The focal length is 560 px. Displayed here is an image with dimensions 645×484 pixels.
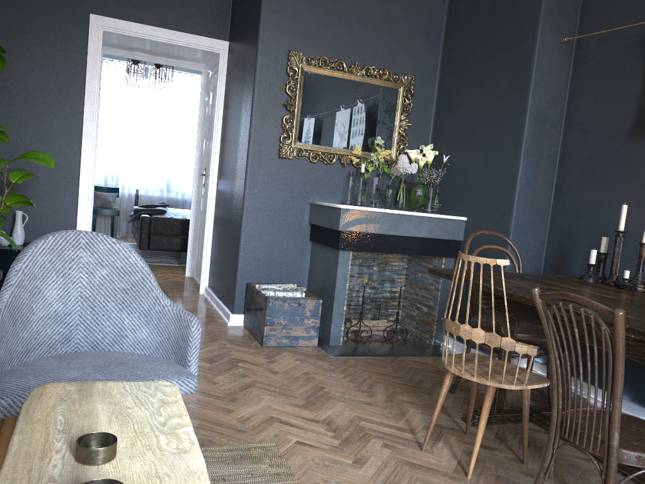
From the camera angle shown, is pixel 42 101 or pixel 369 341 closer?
pixel 369 341

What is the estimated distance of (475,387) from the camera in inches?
98.3

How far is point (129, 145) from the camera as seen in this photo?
9052 millimetres

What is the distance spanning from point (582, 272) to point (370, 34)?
7.58ft

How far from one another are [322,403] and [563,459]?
1105mm

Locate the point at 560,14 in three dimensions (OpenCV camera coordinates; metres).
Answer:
(1.49, -1.48, 3.51)

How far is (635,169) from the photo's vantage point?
3.12 m

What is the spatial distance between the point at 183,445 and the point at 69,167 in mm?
4215

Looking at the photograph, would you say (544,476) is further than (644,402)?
No

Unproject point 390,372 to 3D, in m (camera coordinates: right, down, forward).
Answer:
(0.41, 0.74, 3.39)

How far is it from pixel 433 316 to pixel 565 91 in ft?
5.81

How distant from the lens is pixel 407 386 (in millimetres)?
3166

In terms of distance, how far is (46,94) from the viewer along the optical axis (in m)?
4.51

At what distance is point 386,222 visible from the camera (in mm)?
3816

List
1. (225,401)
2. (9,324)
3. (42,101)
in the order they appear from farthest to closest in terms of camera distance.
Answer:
1. (42,101)
2. (225,401)
3. (9,324)

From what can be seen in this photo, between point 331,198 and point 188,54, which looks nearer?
point 331,198

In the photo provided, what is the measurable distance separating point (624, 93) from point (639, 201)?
0.65m

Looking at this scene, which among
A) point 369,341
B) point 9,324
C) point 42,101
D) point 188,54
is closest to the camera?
point 9,324

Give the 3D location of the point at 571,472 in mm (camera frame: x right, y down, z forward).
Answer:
(1020, 909, 2287)

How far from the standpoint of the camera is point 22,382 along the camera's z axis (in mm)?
1560

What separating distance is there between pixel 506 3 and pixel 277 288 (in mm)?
2493

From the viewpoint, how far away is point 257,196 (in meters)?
4.09

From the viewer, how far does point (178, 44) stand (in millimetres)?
4815
